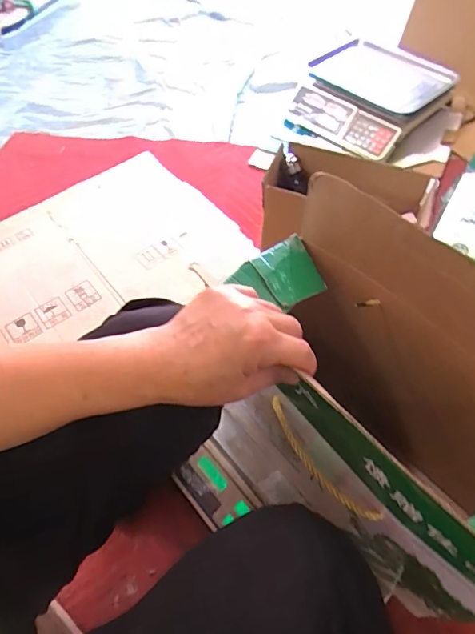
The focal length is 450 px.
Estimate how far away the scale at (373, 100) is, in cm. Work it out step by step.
Endpoints: (308, 62), (429, 117)
Actual span ≈ 35.8 cm
Apparent span = √((429 - 308)² + (117 - 62)²) = 133 px
Depth = focal length · actual span / apparent span = 450 · 35.8 / 133 = 121.1 cm
